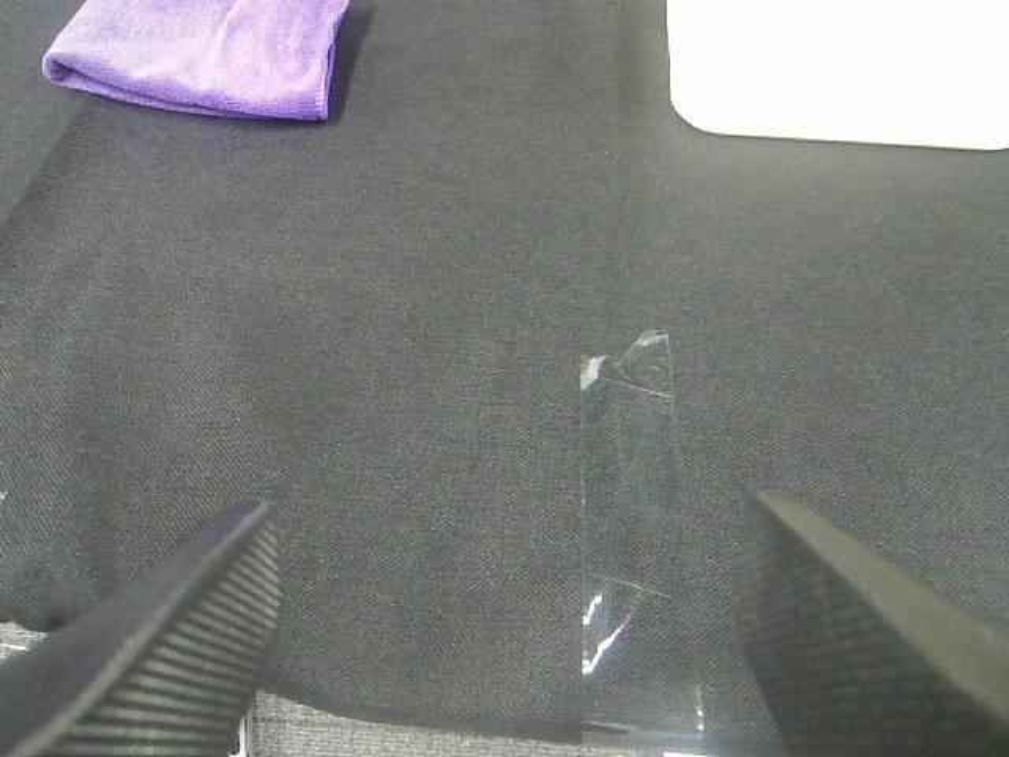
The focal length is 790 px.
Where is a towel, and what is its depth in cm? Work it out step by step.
Position in the image: (249, 59)
Edge pixels: (43, 59), (333, 59)
Span in the image = 333 - 43 = 290 px
True span ≈ 17.3 cm
Distance = focal length × true span / span in the image = 790 × 17.3 / 290 = 47.1 cm
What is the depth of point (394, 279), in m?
0.41
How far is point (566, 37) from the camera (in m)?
0.53
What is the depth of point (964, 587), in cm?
33.4
